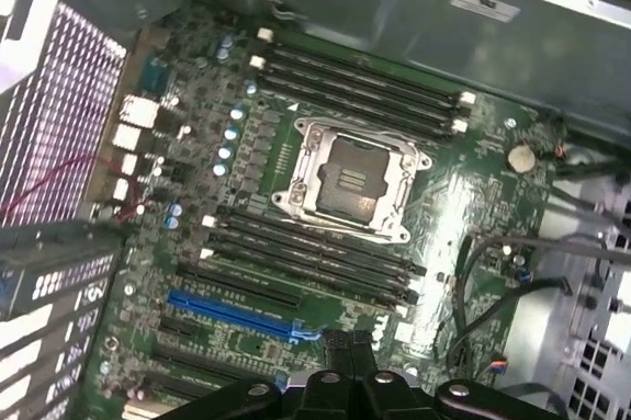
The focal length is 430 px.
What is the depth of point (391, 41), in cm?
28.3
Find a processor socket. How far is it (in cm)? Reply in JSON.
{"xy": [353, 176], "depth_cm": 31.0}
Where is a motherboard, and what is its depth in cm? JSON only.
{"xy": [310, 176], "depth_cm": 30.7}
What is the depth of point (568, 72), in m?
0.245
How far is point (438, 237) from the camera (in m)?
0.314
